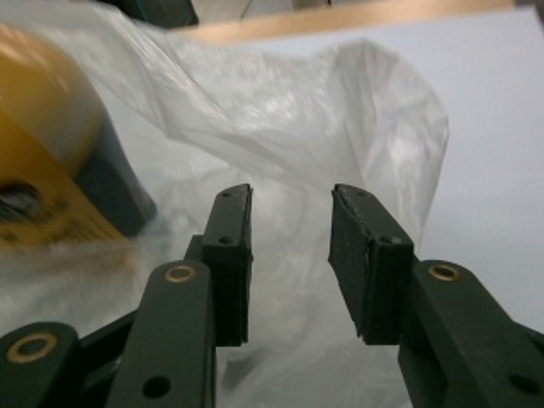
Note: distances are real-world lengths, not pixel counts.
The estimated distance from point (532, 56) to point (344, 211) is 9.4 inches.
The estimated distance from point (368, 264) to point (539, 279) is 4.7 inches.
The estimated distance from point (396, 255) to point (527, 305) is 4.4 inches.
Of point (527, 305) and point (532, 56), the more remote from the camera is point (532, 56).
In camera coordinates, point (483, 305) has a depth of 2.4 inches.
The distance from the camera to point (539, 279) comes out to 6.0 inches.
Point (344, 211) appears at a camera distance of 3.6 inches.
